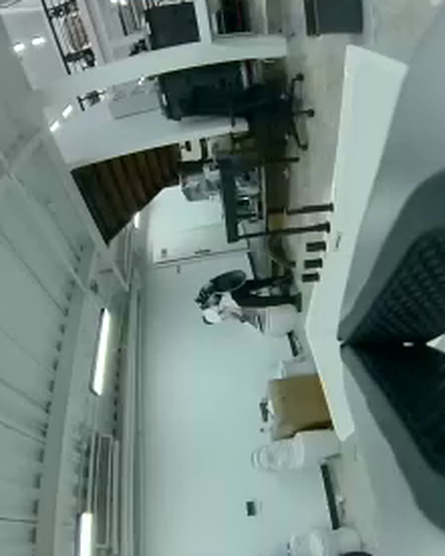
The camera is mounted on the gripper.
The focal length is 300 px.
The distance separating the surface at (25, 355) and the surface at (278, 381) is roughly 281 cm.
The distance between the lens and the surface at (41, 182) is 341 cm.
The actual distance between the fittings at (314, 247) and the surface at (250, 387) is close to 343 cm.
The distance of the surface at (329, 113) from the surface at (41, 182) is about 323 cm.
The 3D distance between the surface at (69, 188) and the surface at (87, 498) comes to 372 cm.
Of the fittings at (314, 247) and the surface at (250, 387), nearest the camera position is the fittings at (314, 247).
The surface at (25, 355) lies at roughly 245 cm from the camera.
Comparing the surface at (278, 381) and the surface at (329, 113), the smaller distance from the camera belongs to the surface at (329, 113).
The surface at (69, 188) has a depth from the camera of 366 cm.
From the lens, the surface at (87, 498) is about 247 cm away.
